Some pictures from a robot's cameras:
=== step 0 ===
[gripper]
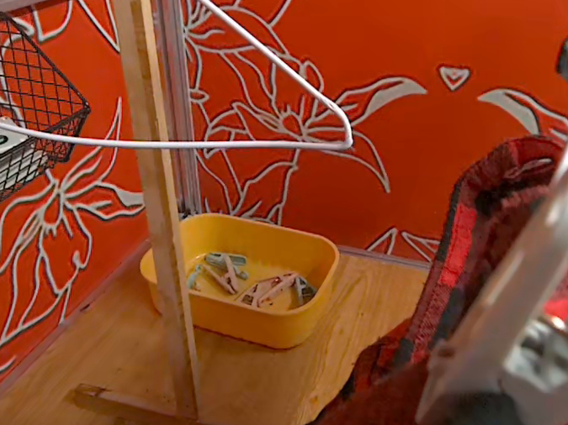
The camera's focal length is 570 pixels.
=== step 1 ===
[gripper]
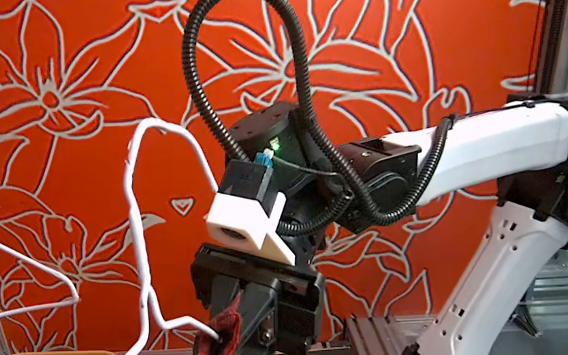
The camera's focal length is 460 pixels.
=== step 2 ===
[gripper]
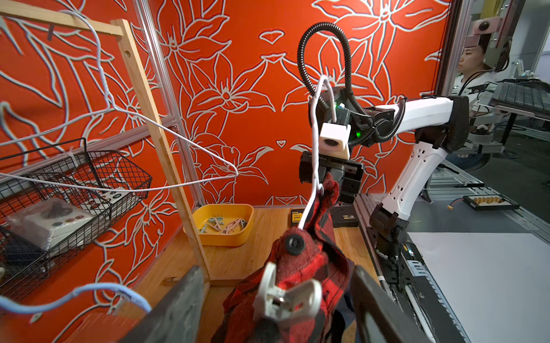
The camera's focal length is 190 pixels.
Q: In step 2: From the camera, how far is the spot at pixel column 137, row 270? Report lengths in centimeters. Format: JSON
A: {"value_cm": 62.4}
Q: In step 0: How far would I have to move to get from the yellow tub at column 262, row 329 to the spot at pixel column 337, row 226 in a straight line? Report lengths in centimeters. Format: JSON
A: {"value_cm": 29.9}
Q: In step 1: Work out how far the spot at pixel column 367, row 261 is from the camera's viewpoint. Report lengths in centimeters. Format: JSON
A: {"value_cm": 89.0}
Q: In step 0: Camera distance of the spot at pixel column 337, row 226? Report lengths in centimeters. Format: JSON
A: {"value_cm": 94.9}
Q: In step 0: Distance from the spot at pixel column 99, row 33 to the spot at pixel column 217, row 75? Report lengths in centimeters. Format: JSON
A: {"value_cm": 20.1}
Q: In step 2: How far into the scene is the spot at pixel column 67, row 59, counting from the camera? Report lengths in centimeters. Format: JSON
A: {"value_cm": 45.8}
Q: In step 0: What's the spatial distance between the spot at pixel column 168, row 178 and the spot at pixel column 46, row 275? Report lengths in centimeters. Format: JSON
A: {"value_cm": 37.0}
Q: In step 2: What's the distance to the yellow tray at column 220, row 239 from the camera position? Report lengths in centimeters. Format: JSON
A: {"value_cm": 66.8}
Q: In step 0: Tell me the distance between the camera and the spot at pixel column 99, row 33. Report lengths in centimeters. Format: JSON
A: {"value_cm": 76.5}
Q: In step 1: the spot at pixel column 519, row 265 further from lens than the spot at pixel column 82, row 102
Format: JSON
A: {"value": false}
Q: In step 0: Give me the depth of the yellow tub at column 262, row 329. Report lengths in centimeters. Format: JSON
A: {"value_cm": 69.6}
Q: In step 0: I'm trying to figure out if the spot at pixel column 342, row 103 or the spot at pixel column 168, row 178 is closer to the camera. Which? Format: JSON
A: {"value": "spot at pixel column 168, row 178"}
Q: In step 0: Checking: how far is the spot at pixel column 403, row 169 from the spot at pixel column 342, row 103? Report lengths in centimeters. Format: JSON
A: {"value_cm": 13.6}
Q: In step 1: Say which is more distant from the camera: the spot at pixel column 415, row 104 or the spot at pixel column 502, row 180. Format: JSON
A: {"value": "spot at pixel column 415, row 104"}
